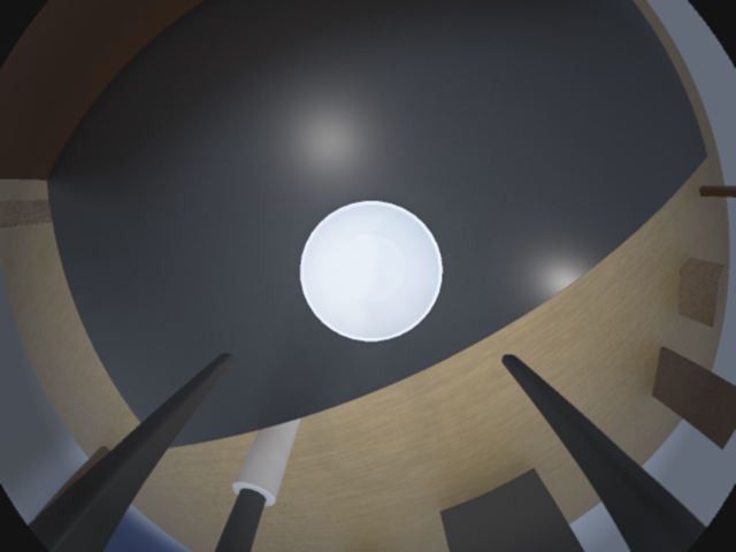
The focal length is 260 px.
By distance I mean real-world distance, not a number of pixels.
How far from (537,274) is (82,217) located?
761 mm

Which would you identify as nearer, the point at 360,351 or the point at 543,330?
the point at 360,351

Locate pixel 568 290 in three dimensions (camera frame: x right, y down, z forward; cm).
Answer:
(94.6, 6.8, 98.5)

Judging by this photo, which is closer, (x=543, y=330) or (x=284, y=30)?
(x=284, y=30)

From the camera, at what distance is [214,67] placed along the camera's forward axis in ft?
0.78

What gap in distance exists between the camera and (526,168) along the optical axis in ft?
0.89

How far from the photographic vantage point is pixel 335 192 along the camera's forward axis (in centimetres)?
27.6

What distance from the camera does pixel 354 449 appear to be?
1.12 meters

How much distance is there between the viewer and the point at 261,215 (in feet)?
0.92

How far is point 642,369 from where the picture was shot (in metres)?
1.12

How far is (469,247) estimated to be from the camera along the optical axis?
0.947ft

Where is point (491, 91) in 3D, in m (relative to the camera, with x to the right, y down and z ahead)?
(0.158, -0.236, 0.251)

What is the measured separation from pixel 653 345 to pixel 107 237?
2790mm

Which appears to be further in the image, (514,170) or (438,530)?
(438,530)

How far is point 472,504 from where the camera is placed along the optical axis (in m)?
1.21

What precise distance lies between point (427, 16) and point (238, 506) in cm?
83.0

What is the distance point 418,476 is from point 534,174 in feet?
5.16
